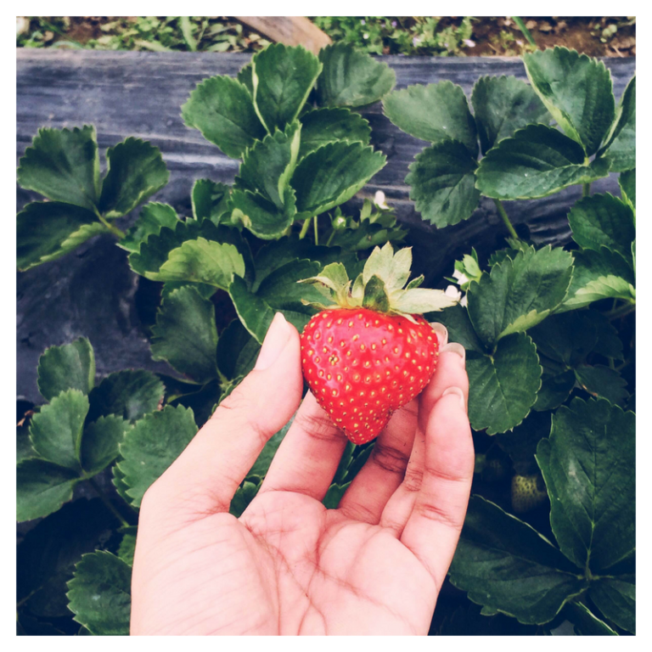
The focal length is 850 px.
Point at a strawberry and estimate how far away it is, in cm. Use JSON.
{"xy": [370, 343], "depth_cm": 22.6}
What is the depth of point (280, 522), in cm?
25.3
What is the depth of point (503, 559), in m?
0.258
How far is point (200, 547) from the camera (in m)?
0.227
